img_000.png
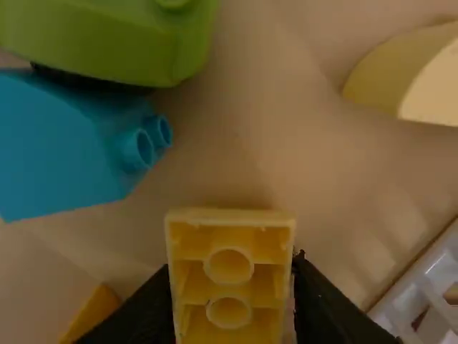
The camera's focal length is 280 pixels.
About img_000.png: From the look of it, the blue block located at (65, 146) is 0.053 metres from the camera.
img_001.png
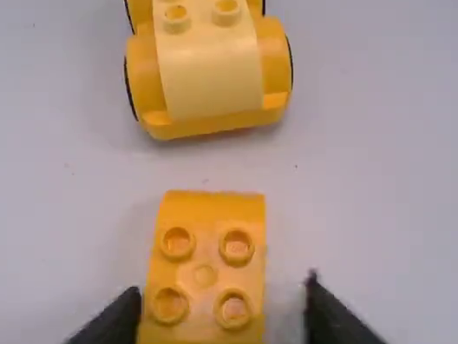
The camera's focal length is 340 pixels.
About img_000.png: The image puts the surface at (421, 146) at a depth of 0.081 metres.
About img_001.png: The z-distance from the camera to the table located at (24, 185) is 0.128 metres.
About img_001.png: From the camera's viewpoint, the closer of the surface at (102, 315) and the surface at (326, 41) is the surface at (102, 315).
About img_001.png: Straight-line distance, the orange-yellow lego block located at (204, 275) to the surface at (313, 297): 0.028 metres.
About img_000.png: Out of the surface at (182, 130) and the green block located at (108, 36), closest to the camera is the green block located at (108, 36).
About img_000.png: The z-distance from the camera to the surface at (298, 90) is 0.077 metres.
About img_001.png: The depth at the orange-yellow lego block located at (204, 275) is 0.086 metres.
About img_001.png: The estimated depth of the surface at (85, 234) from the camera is 0.118 metres.
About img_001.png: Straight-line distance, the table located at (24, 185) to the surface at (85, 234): 0.034 metres.
